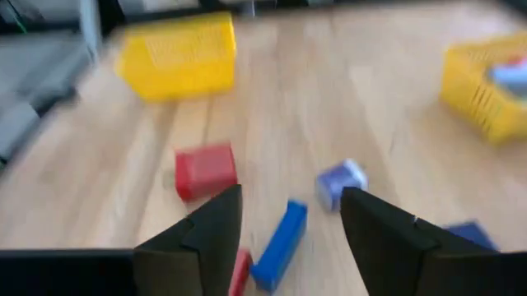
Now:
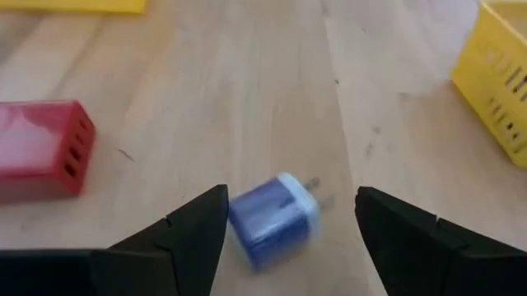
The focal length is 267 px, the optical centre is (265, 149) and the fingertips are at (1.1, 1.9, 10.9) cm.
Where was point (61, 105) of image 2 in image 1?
[224, 145]
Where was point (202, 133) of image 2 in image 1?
[292, 148]
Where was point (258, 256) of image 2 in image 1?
[336, 202]
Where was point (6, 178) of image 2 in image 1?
[213, 182]
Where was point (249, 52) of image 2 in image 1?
[304, 97]
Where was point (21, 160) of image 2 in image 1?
[217, 173]
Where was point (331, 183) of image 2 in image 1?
[373, 167]
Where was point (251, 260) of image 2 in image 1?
[332, 204]
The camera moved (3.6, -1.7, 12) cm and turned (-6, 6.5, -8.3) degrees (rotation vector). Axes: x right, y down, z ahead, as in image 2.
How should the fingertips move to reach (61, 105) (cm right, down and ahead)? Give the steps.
Same point in image 1: (224, 145)
Lens distortion: small
With the camera's turn undone = (224, 145) rotated by (6, -6.5, 8.3) degrees = (195, 108)
Parallax in x = 195 − 61 = 134 px
Pixels from centre = 195 − 265 = -70 px
Depth = (focal length × move right − pixels from centre × move ahead) ÷ parallax = (267 × 3.6 − (-70) × 12) ÷ 134 = (961.2 − (-840)) ÷ 134 = 1801.2 ÷ 134 = 13.4 cm
Right of the camera ≈ -10.4 cm
Down from the camera ≈ -2.2 cm
From the fingertips = (right, down, depth) − fingertips = (-10.4, -2.2, 13.4) − (1.1, 1.9, 10.9) = (-11.5, -4.1, 2.5) cm
Between the fingers? no
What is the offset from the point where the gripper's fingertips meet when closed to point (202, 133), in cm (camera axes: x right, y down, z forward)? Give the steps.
Same point in image 1: (292, 148)
Lens distortion: small
With the camera's turn undone = (292, 148) rotated by (6, -6.5, 8.3) degrees = (264, 122)
Parallax in x = 264 − 202 = 62 px
Pixels from centre = 264 − 265 = -1 px
Depth = (focal length × move right − pixels from centre × move ahead) ÷ parallax = (267 × 3.6 − (-1) × 12) ÷ 62 = (961.2 − (-12)) ÷ 62 = 973.2 ÷ 62 = 15.7 cm
Right of the camera = (x − centre x) × depth ÷ focal length = (202 − 265) × 15.7 ÷ 267 = -3.7 cm
Down from the camera = (y − centre y) × depth ÷ focal length = (133 − 149) × 15.7 ÷ 267 = -0.9 cm
From the fingertips = (right, down, depth) − fingertips = (-3.7, -0.9, 15.7) − (1.1, 1.9, 10.9) = (-4.8, -2.8, 4.8) cm
Between the fingers? no
